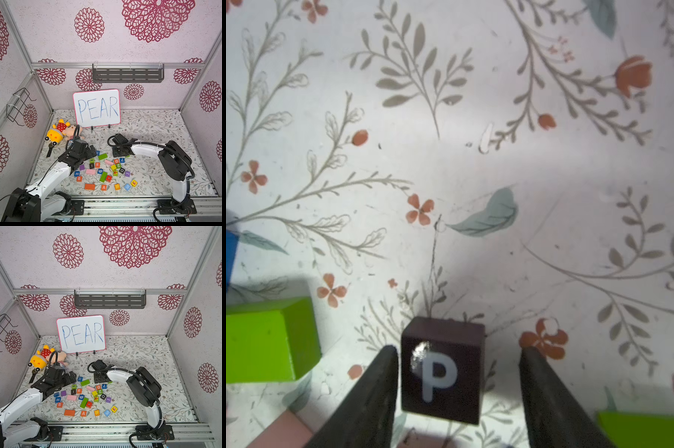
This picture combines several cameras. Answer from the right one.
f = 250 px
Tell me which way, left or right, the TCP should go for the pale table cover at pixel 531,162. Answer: right
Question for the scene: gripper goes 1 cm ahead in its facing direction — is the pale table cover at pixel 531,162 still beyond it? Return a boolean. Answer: true
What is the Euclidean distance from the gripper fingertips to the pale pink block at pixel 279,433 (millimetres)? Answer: 92 mm
